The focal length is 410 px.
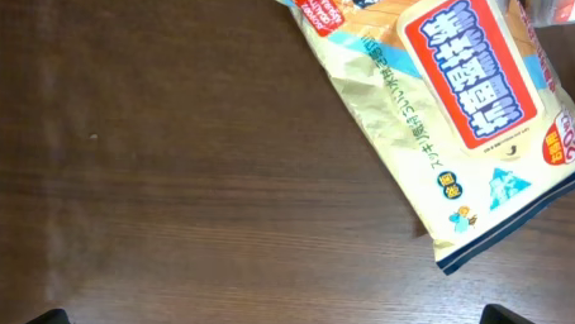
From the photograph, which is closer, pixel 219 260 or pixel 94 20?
pixel 94 20

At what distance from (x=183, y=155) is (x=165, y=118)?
0.087 ft

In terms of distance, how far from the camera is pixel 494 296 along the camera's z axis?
12.25 inches

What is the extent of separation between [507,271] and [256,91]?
229 millimetres

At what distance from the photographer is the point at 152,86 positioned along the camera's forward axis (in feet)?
0.87

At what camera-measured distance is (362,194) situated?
0.29 meters

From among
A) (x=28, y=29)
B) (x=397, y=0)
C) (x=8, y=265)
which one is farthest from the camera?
(x=8, y=265)

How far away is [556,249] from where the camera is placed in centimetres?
30.8

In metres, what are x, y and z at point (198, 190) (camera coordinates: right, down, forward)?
(-0.061, 0.020, 0.278)

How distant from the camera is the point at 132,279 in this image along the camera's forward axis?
0.29m

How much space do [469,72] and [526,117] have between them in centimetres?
4.4

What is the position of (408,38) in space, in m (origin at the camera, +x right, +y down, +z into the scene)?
(0.070, -0.071, 0.243)

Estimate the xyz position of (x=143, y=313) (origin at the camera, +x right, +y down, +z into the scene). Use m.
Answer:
(-0.105, 0.110, 0.291)

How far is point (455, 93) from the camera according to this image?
9.74 inches

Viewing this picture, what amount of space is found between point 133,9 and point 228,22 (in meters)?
0.06

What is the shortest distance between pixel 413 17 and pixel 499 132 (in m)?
0.09

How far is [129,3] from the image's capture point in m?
0.26

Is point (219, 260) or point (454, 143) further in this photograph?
point (219, 260)

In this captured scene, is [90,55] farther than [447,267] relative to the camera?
No

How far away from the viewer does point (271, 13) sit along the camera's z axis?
263 millimetres

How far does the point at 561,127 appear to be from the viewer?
0.25 meters

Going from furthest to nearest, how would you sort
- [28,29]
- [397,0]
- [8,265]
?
[8,265] > [28,29] > [397,0]

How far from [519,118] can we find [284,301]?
0.20 m
